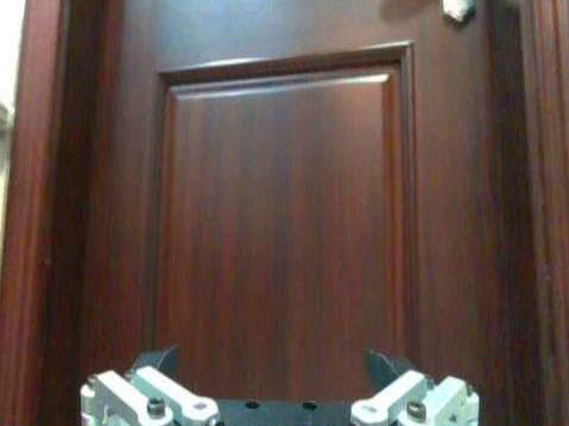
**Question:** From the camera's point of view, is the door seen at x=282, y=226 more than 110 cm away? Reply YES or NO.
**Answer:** NO.

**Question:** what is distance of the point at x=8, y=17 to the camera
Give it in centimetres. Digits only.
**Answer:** 66.2

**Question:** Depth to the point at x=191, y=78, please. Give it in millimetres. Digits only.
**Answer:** 713

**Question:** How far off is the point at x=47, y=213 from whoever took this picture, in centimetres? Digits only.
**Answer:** 60.5

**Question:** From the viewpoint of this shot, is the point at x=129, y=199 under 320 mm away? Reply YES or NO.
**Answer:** NO.

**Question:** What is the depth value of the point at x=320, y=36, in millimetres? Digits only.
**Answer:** 686

